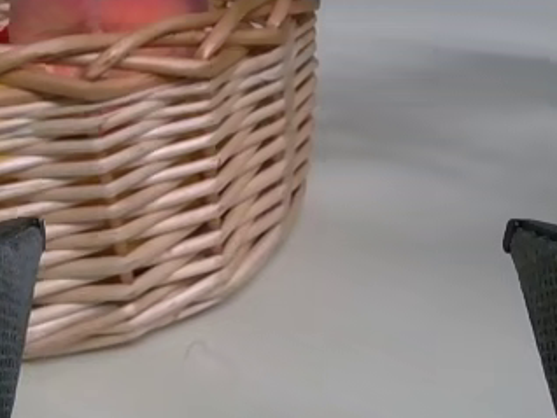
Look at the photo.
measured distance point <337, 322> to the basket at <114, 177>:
8.8 cm
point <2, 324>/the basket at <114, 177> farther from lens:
The basket at <114, 177>
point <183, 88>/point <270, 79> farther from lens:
Point <270, 79>
